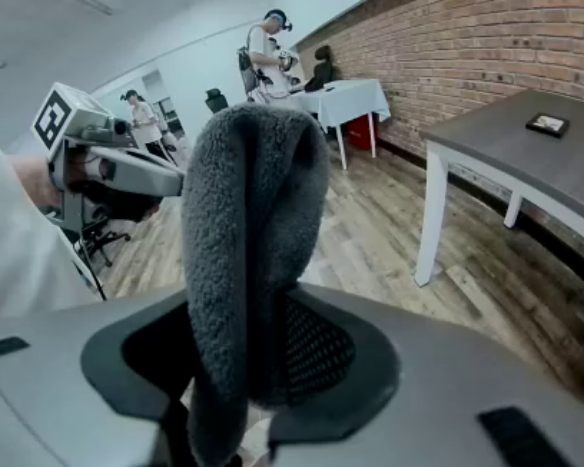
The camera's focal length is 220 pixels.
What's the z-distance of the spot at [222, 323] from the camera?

About 8.6 cm

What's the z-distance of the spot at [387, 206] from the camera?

About 159.5 cm

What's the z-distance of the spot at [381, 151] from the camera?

About 222.1 cm

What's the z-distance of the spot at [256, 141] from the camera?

About 7.9 cm

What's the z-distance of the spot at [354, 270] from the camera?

About 128.8 cm

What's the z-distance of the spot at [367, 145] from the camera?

About 223.7 cm

